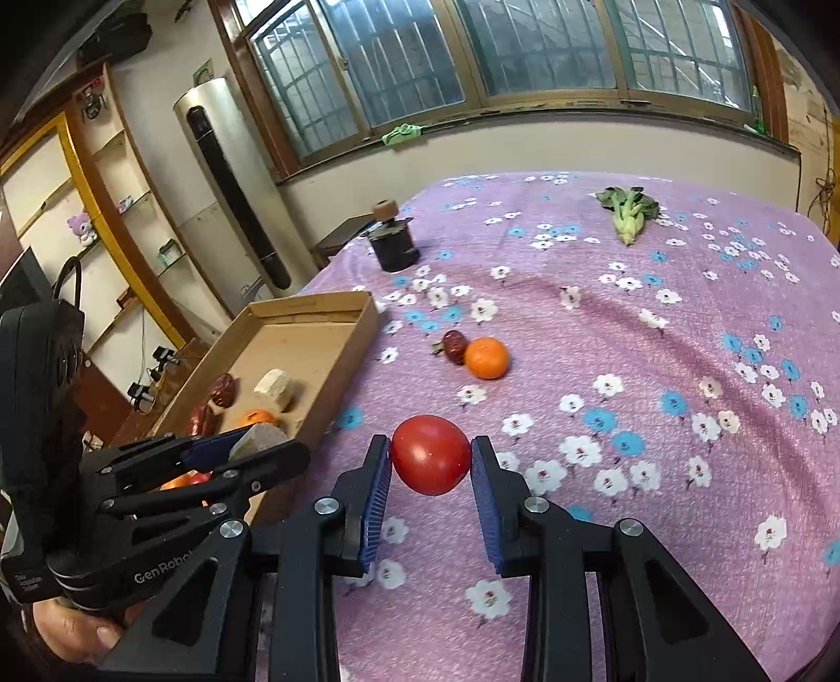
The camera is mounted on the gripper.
For a robot that picked up the small red tomato at x=430, y=450, which way would it carry it to reach the flowered purple cloth at x=669, y=389, left or right in the frame?
Options: left | right
right
If the fingers spread to 6.7cm, is the small red tomato at x=430, y=450 too wide for them?
Options: Yes | No
No
To bring the small red tomato at x=430, y=450 to the leafy green vegetable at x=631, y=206, should the robot move it toward the left or the right side of the image?
Options: left | right
right
